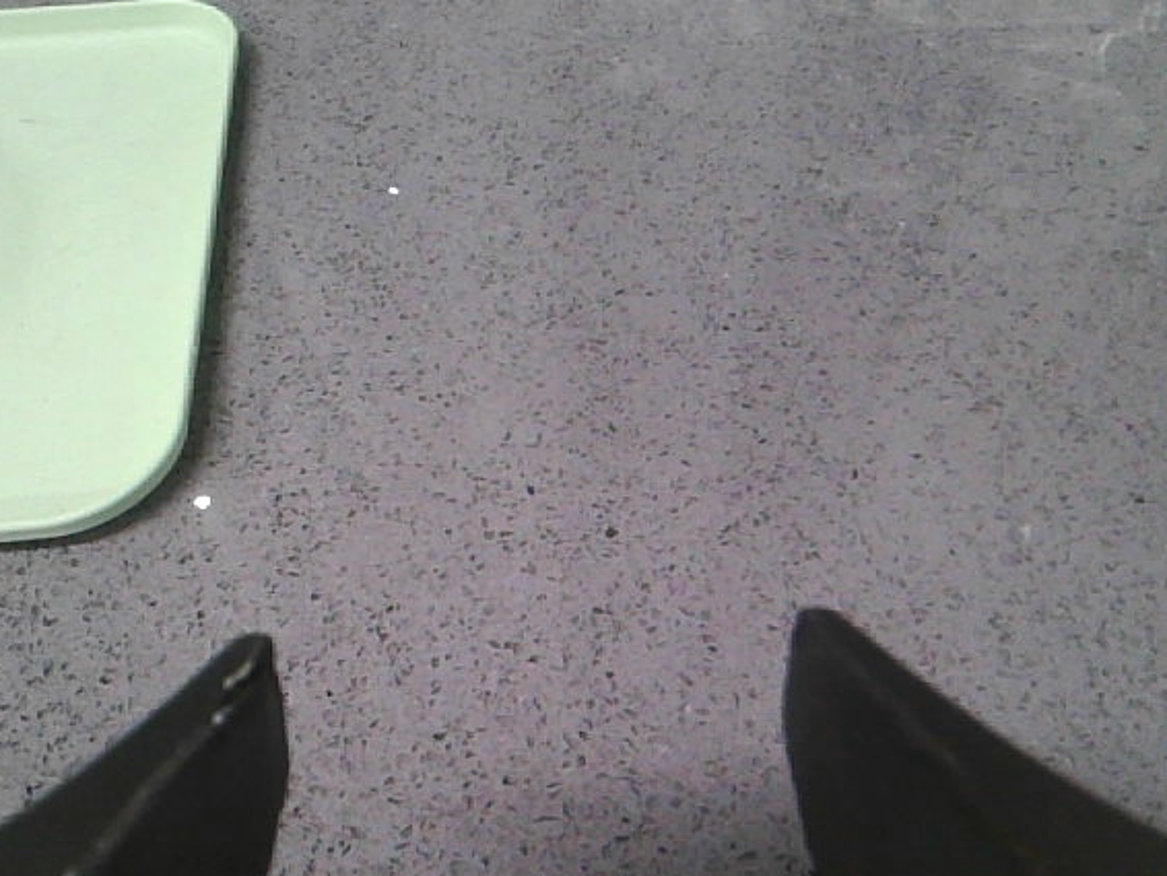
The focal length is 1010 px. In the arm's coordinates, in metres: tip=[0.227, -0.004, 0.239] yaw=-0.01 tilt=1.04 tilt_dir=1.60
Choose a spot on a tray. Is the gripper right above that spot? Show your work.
Tray: at (56, 137)
Where the gripper would land: below the image
Gap right in the image ≈ -0.194 m
Gap up in the image ≈ 0.288 m
Image right, in the arm's axes = (cos(yaw), sin(yaw)) = (cos(-0.01), sin(-0.01)) = (1.000, -0.010)
Image up, in the arm's axes = (-sin(yaw), cos(yaw)) = (0.010, 1.000)
Move = gap right × image right + gap up × image up = -0.194 × (1.000, -0.010) + 0.288 × (0.010, 1.000) = (-0.191, 0.290) m
Target = tip + move = (0.227, -0.004) + (-0.191, 0.290) = (0.036, 0.286) m
Distance to move = √((-0.191)² + 0.290²) = 0.347 m
Lined up (within 0.02 m)? 0.347 ≥ 0.02, so no
